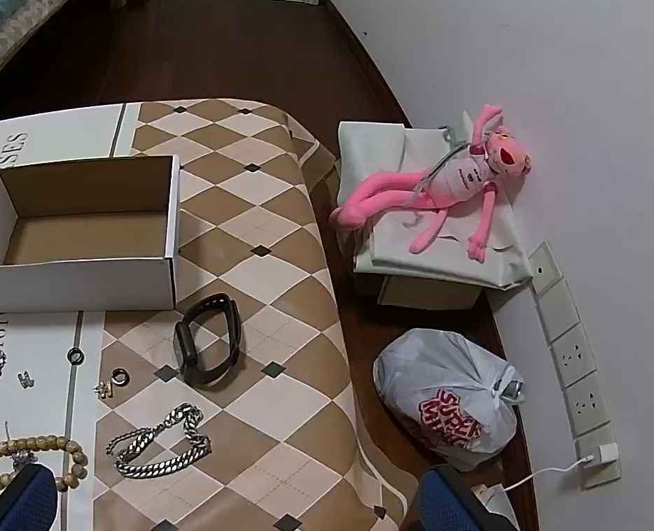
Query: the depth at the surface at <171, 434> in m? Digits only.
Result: 0.27
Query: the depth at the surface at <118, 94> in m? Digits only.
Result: 1.23
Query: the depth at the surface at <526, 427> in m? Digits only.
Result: 0.74
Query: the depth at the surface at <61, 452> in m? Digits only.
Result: 0.24
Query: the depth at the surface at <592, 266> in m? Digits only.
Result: 0.62
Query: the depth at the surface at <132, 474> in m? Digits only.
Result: 0.24
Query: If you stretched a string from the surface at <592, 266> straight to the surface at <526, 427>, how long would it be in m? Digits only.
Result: 0.33
